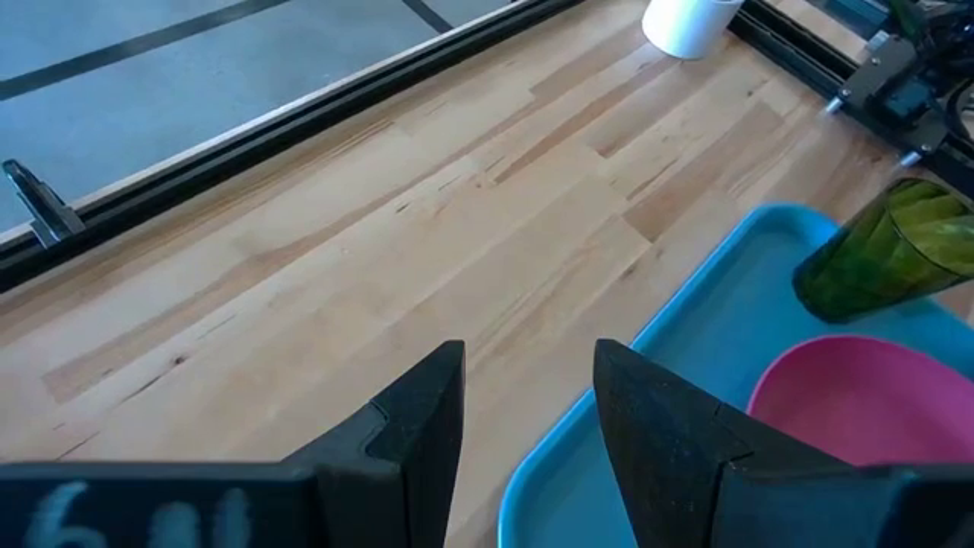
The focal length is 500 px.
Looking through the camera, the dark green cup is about 36.3 cm away.
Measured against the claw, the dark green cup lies right.
